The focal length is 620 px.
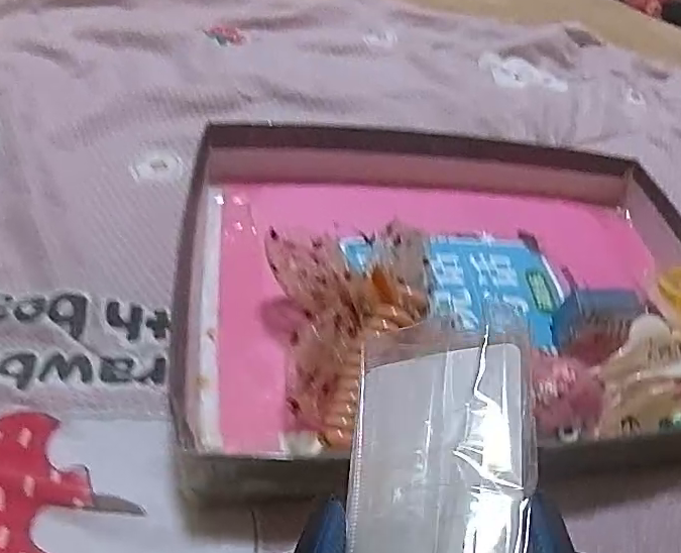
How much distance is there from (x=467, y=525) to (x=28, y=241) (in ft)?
0.949

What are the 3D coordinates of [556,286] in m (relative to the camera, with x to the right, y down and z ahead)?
(0.124, 0.004, 0.345)

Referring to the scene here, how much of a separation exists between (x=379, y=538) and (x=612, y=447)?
15.9 centimetres

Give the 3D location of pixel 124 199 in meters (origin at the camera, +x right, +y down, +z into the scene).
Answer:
(-0.128, -0.048, 0.353)

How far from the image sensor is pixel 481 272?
0.344 meters

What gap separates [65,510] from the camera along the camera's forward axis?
0.705 feet

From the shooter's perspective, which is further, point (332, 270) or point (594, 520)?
point (332, 270)

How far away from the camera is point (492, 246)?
363 mm

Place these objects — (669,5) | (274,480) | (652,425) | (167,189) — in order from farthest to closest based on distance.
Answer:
(669,5) > (167,189) > (652,425) > (274,480)

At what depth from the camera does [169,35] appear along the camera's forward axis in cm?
50.9

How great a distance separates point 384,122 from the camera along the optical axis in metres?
0.442

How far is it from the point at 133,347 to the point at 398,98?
29.5 cm

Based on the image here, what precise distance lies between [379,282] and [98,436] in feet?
0.459

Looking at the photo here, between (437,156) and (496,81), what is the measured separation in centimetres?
19.8

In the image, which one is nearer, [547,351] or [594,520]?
[594,520]

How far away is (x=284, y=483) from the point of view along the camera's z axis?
0.218m

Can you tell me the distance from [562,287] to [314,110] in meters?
0.220

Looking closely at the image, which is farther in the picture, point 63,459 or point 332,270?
point 332,270

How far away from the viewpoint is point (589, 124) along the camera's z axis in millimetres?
511

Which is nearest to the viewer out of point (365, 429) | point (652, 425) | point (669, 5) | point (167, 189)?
point (365, 429)

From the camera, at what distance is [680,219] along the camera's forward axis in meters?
0.368

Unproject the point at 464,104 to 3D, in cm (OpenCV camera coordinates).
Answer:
(9.7, -14.2, 48.6)

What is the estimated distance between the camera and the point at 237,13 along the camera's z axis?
58.6 cm
